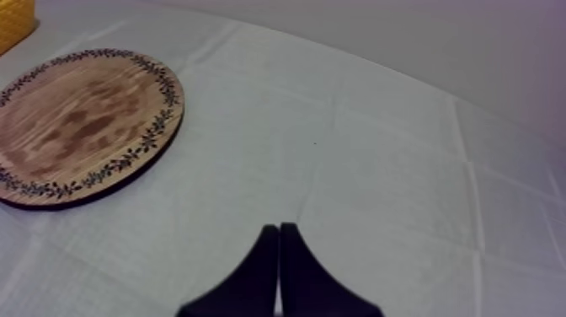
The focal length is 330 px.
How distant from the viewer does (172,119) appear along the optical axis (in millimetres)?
357

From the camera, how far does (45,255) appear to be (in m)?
0.220

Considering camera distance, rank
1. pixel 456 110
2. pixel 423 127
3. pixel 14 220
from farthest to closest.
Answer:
pixel 456 110
pixel 423 127
pixel 14 220

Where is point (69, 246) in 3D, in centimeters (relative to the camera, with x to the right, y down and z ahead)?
(-19.7, 7.7, 23.3)

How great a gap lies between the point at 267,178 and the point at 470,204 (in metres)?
0.271

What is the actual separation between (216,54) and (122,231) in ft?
1.100

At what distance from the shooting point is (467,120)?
543mm

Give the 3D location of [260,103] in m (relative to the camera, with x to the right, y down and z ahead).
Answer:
(-0.043, -0.076, 0.435)

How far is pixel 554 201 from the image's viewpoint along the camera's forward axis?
0.440m

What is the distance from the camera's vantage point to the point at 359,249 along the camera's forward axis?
1.022 feet

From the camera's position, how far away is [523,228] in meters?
0.381

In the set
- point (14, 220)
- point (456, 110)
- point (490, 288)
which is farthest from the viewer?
point (456, 110)

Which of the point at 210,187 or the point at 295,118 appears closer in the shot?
the point at 210,187

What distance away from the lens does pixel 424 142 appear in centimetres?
46.0

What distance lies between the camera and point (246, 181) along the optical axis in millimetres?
337

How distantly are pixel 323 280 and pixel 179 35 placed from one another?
0.545m

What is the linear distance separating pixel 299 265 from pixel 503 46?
66.4cm

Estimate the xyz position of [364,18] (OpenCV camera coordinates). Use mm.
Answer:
(135, -266, 565)

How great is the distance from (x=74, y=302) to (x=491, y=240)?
0.455m

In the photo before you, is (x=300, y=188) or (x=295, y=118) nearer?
(x=300, y=188)

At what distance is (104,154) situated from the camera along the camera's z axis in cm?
30.8

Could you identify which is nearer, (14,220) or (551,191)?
(14,220)

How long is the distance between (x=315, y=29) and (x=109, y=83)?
389 millimetres
